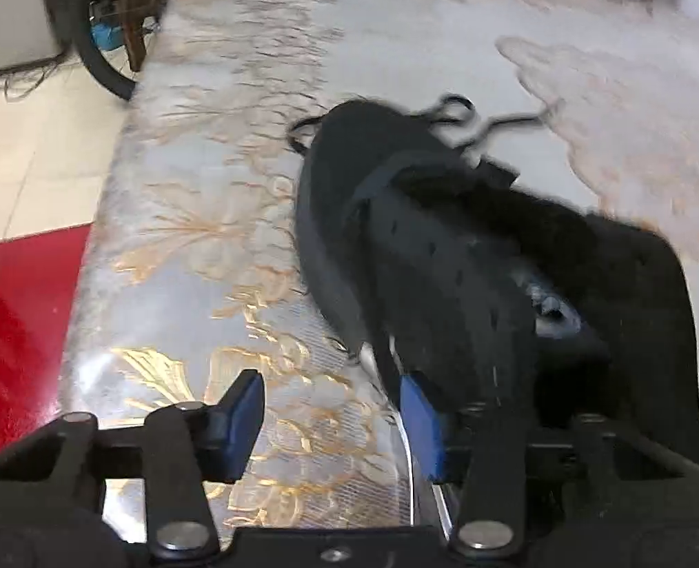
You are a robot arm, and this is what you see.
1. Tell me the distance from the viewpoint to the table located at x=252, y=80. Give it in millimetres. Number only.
375
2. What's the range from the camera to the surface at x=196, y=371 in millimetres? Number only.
234
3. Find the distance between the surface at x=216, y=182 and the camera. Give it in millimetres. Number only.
307
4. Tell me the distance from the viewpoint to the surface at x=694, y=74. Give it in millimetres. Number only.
506
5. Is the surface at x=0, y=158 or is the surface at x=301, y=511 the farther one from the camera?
surface at x=0, y=158
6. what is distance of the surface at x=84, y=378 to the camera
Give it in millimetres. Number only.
224
